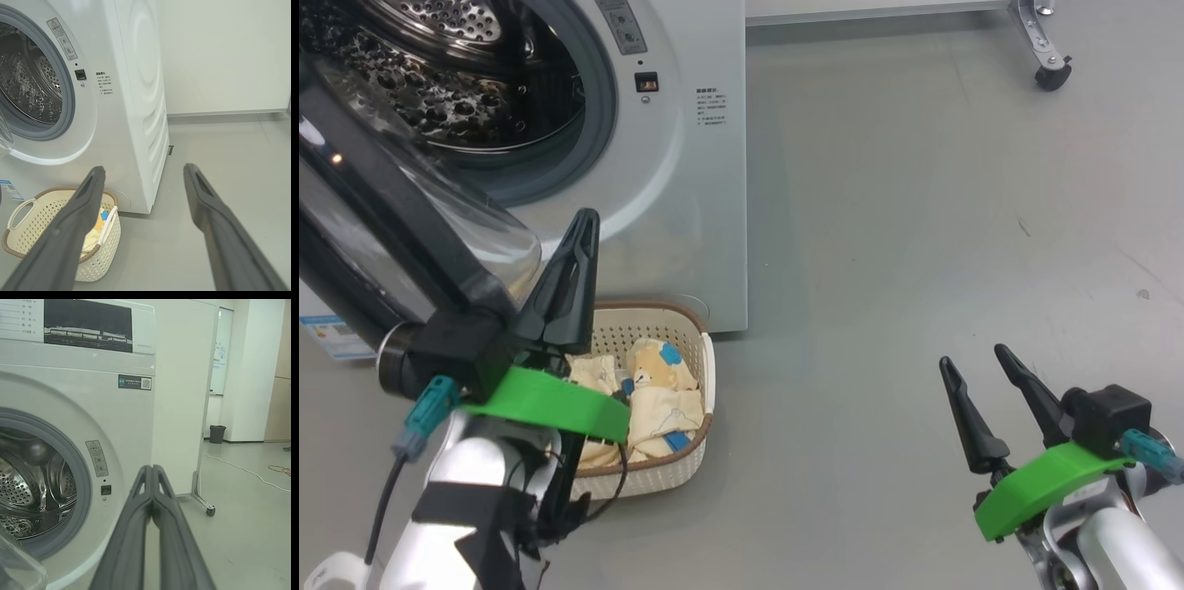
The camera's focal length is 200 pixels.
| range to pixel <51, 534> | 0.43m |
| which nearer pixel <278, 519> or the dark bin near <217, 434> | pixel <278, 519> |
| pixel <176, 474> depth (from camera) | 1.27m |
| pixel <174, 373> depth from viewpoint | 1.09m |
| viewer distance to pixel <35, 382> | 0.32m |
